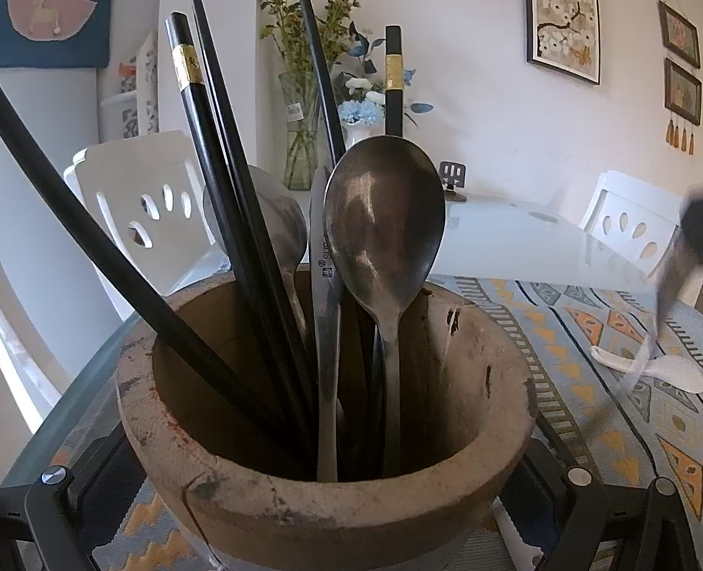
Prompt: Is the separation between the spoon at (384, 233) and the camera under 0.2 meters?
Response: Yep.

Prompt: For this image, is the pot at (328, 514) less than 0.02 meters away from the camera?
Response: Nope.

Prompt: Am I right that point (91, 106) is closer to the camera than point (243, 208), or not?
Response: Nope.

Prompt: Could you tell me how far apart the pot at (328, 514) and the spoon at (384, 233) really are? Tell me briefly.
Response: Somewhere around 0.07 meters.

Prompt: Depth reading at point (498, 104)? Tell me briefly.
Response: 0.83 meters or so.

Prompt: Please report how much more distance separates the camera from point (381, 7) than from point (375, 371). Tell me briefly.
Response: Depth difference is 0.61 meters.

